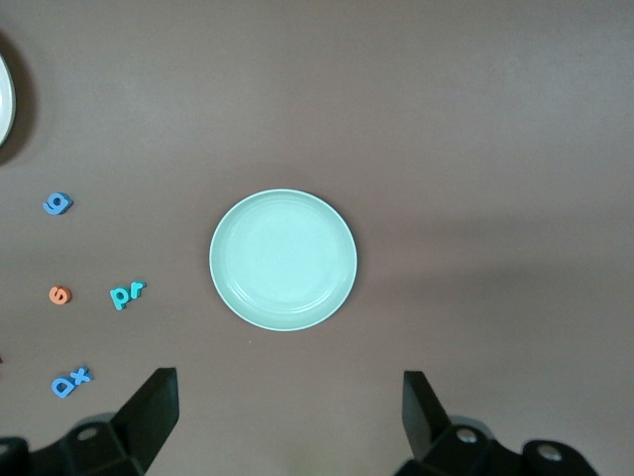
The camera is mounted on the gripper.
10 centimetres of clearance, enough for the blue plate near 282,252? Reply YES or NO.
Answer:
NO
